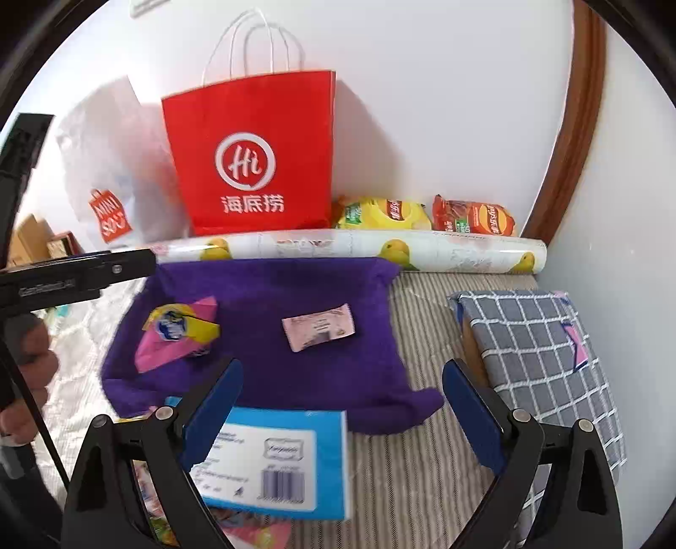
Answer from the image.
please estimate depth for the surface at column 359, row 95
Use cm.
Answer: 32.7 centimetres.
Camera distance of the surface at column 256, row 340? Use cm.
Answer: 28.5 centimetres.
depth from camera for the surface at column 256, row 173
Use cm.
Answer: 30.7 centimetres.
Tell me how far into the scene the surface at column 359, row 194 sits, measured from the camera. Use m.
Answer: 0.460 metres.
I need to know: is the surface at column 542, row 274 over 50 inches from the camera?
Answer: No.
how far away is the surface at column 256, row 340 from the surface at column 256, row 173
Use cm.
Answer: 21.3 centimetres.
